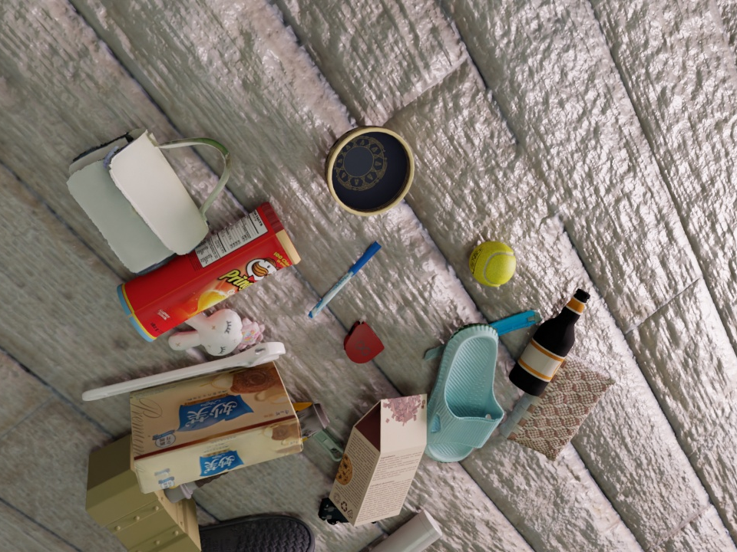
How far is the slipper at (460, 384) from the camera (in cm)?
110.2
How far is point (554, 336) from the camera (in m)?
1.085
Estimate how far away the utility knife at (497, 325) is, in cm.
109.9
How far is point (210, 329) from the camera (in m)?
0.925
